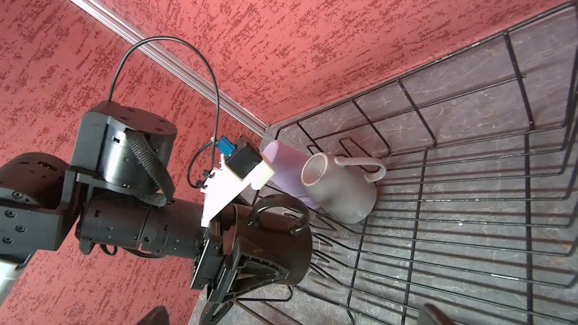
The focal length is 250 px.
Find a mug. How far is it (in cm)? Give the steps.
Pixel: (340, 186)
Endpoints: (302, 169), (376, 196)
Size in pixels = √((376 - 302)² + (196 - 169)²) = 79 px
True size ≈ 12.1 cm
Depth = focal length × true size / size in pixels = 250 × 12.1 / 79 = 38.3 cm
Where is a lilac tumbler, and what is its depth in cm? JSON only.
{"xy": [287, 160], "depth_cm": 43.2}
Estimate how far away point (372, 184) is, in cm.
40.1
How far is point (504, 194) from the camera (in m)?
0.29
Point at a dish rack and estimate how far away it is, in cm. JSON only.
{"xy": [483, 236], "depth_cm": 29.3}
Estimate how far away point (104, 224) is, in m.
0.23
